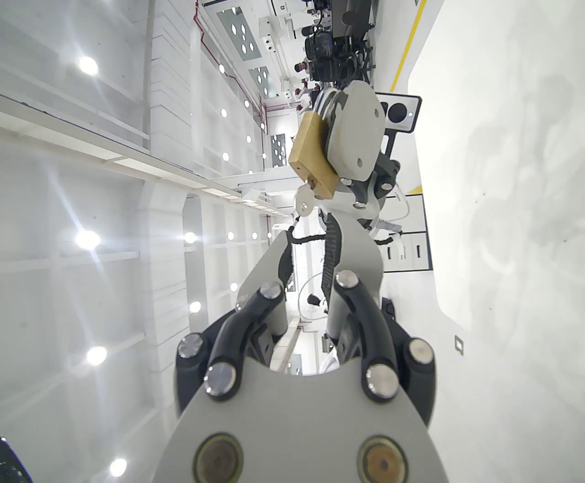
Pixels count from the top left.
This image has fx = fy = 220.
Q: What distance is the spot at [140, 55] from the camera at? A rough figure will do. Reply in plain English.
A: Maybe 10 feet.
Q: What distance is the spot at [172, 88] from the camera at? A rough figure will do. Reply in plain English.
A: Maybe 11 feet.
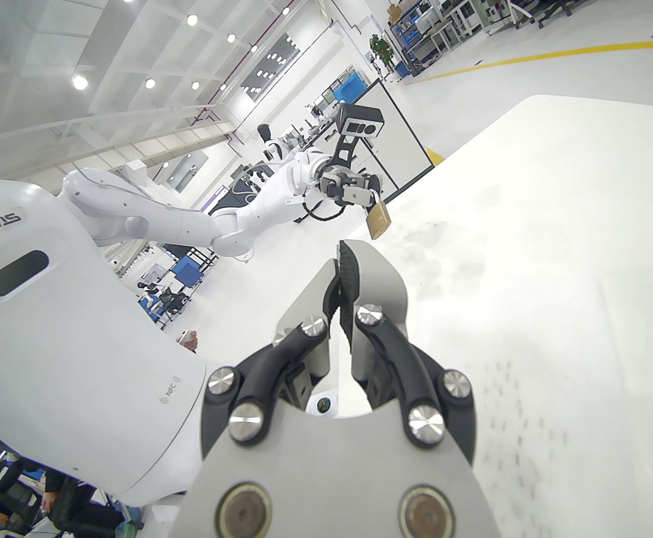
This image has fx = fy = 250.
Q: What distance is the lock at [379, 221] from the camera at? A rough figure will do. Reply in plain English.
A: Maybe 1 foot.
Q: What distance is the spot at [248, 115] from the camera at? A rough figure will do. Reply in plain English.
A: Maybe 18 feet.
